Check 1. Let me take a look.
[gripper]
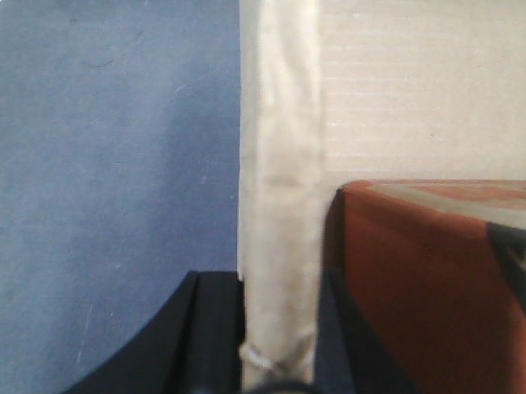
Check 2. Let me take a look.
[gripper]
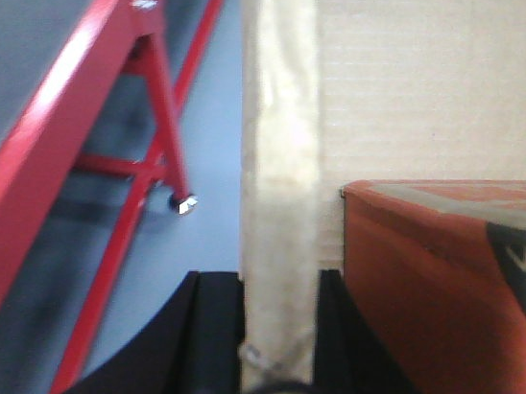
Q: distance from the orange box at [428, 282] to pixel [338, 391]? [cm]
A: ~4.6 cm
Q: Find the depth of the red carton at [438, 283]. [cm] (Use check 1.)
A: 14.0 cm from the camera.
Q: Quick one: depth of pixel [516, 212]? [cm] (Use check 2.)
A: About 10.4 cm.
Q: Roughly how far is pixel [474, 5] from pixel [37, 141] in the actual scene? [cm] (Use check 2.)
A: About 46.0 cm.
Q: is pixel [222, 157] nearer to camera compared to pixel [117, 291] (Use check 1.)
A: No.
